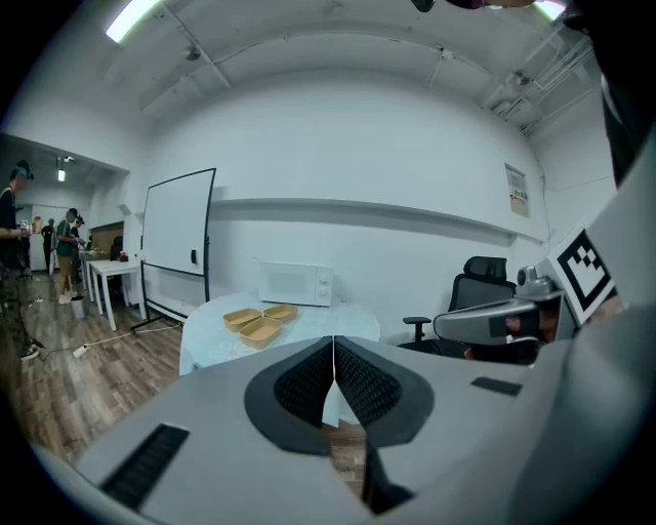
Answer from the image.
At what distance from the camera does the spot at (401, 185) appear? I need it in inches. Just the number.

40.8

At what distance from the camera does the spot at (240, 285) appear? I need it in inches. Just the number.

53.7

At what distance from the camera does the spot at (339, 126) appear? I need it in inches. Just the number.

40.8

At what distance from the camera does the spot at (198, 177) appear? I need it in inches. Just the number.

40.0

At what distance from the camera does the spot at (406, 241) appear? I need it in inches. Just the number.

47.0

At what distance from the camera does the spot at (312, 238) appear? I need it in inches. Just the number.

49.8

